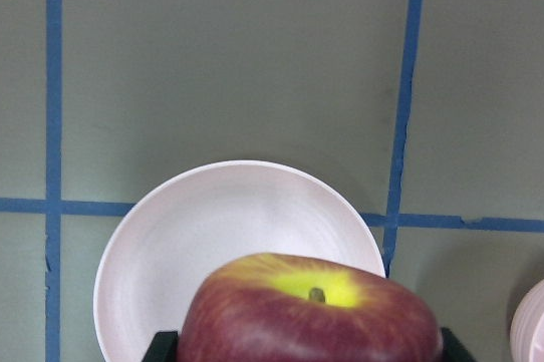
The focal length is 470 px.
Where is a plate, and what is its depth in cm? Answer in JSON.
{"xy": [217, 213], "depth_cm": 32.5}
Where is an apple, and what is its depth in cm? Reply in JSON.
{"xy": [309, 357], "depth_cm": 10.4}
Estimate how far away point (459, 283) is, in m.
0.359
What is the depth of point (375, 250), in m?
0.317
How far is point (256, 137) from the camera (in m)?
0.326
